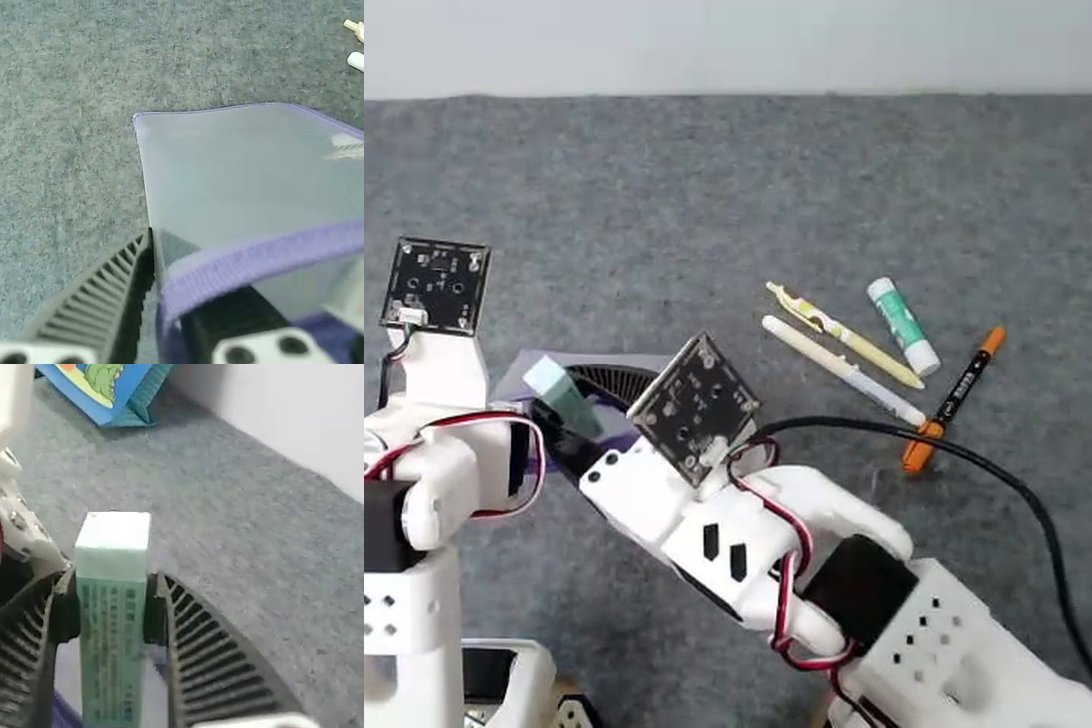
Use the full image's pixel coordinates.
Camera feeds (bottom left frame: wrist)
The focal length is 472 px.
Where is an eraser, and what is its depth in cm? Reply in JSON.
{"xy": [111, 642], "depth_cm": 12.6}
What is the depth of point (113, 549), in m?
0.109
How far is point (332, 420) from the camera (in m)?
0.499
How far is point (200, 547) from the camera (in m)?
0.428
